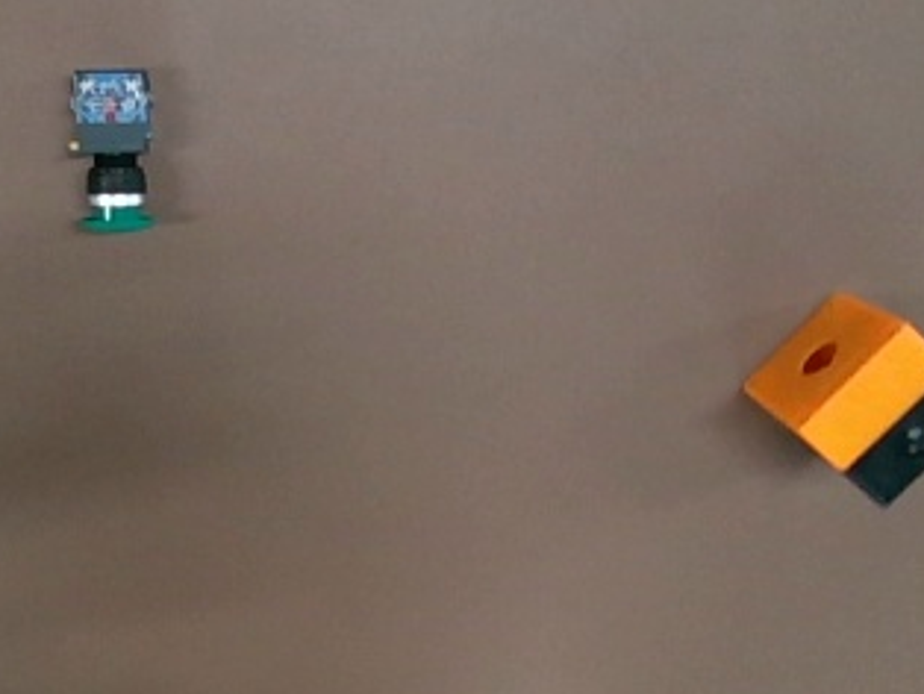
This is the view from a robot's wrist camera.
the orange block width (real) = 2.9 inches
